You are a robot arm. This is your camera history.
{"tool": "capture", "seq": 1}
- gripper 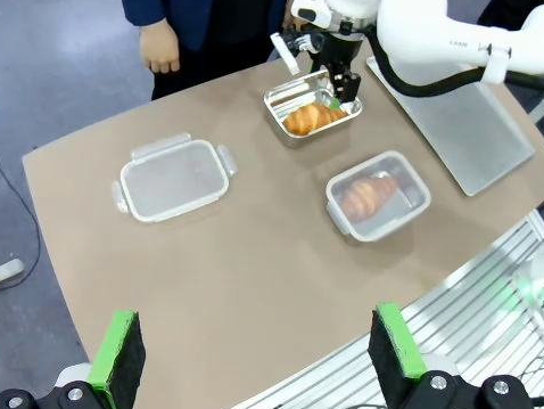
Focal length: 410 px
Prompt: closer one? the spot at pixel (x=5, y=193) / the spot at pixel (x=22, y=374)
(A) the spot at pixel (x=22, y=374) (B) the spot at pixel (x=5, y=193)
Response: (A)

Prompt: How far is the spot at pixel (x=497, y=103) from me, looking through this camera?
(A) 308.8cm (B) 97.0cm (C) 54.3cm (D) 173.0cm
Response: (B)

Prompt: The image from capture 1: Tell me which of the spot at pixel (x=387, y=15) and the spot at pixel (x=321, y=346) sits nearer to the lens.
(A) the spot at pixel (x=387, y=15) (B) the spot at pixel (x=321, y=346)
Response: (A)

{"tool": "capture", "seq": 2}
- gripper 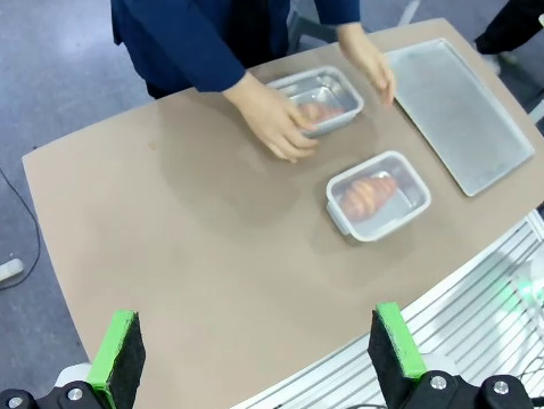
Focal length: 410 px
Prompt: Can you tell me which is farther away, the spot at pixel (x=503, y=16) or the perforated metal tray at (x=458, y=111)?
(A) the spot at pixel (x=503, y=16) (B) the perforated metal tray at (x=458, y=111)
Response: (A)

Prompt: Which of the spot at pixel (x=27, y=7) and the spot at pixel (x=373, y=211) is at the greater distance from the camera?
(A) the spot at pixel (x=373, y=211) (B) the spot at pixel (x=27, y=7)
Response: (B)

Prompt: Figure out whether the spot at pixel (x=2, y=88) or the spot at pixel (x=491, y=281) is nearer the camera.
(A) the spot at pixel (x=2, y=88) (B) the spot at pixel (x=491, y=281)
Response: (B)

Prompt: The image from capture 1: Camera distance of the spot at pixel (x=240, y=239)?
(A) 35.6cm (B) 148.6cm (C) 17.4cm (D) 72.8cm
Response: (D)

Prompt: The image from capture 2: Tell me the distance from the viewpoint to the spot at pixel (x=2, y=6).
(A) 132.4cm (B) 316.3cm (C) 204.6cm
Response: (C)

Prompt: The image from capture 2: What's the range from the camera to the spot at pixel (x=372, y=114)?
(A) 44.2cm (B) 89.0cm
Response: (B)

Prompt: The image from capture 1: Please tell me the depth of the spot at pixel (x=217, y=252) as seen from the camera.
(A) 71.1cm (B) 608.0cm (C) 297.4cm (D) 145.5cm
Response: (A)

